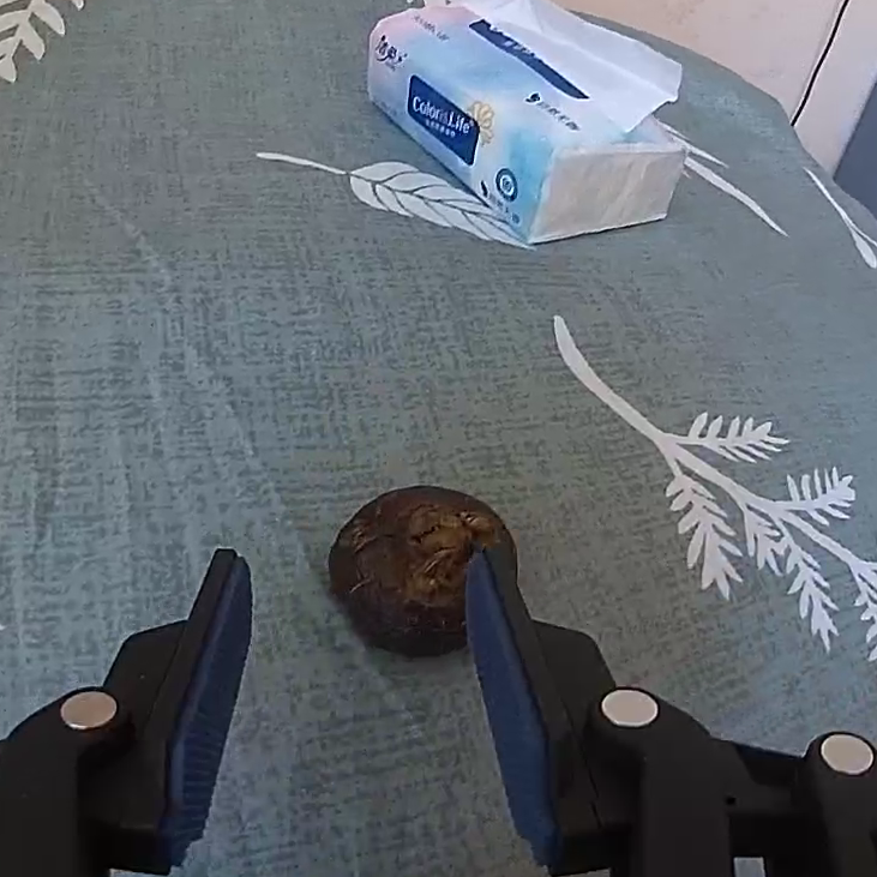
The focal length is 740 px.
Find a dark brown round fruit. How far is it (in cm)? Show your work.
Position in the image: (396, 565)
Endpoints: (366, 640), (464, 494)
Apparent span = sqrt((464 - 366)**2 + (640 - 494)**2) = 176 px
Physical span ~ 3.9 cm
Depth = focal length * physical span / apparent span = 740 * 3.9 / 176 = 16.4 cm
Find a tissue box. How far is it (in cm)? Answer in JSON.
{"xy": [529, 116], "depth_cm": 26.0}
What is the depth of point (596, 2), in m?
1.034
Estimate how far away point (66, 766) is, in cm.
6.7
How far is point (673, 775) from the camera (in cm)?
6.5
